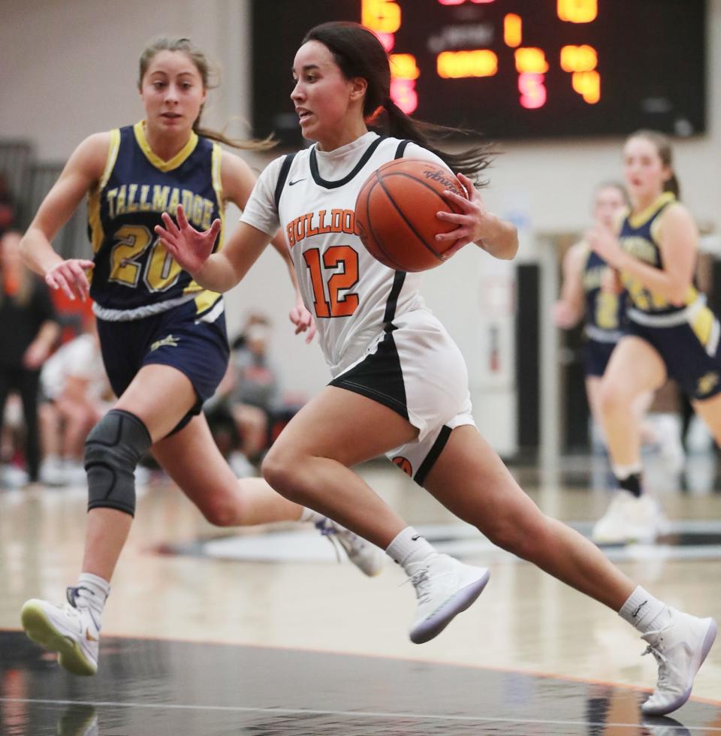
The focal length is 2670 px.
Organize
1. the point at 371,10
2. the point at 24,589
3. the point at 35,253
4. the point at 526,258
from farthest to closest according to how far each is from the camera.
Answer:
the point at 526,258, the point at 371,10, the point at 24,589, the point at 35,253

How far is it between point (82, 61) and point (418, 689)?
2329 centimetres

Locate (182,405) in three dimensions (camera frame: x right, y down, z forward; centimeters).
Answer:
(-51, 11, 766)

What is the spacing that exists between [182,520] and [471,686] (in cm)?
952

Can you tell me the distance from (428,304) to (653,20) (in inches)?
191

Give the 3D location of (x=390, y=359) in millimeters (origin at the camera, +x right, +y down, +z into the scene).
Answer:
(69, -20, 6046)

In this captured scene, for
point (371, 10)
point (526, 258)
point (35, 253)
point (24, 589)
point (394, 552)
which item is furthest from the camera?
point (526, 258)

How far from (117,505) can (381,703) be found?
1079mm

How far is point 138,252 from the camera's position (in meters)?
7.97

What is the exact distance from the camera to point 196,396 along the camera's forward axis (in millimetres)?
7792

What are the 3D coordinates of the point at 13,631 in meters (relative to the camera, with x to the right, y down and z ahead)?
(-1.16, 0.88, 8.91)

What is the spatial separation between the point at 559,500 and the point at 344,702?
449 inches

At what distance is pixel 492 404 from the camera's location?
27.6 m

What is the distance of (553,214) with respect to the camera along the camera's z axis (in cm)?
2732

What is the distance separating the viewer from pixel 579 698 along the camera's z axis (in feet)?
21.9

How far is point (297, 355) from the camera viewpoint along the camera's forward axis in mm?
28346

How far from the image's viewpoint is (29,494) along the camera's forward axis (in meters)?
19.8

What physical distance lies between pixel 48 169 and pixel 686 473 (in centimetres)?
906

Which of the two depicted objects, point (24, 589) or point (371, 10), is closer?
point (24, 589)

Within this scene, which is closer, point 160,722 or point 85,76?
point 160,722

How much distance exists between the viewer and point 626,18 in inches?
902

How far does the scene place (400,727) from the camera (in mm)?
5962

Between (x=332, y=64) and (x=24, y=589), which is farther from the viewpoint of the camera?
(x=24, y=589)
